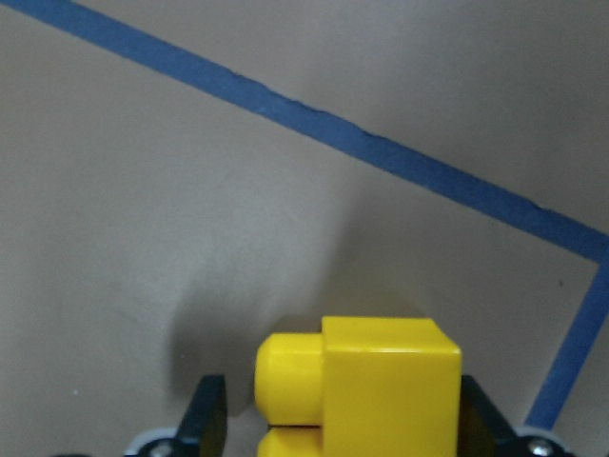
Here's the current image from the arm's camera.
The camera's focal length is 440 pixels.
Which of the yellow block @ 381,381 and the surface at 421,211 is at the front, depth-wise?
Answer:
Out of the yellow block @ 381,381 and the surface at 421,211, closest to the camera is the yellow block @ 381,381.
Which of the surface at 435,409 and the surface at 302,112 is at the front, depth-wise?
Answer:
Out of the surface at 435,409 and the surface at 302,112, closest to the camera is the surface at 435,409.
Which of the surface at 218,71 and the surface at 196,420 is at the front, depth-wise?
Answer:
Out of the surface at 218,71 and the surface at 196,420, closest to the camera is the surface at 196,420.
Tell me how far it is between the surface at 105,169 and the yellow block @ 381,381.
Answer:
distance from the surface at 105,169 to the yellow block @ 381,381 is roughly 11.1 centimetres
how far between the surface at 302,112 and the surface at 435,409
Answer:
The distance separating the surface at 302,112 and the surface at 435,409 is roughly 9.9 centimetres.
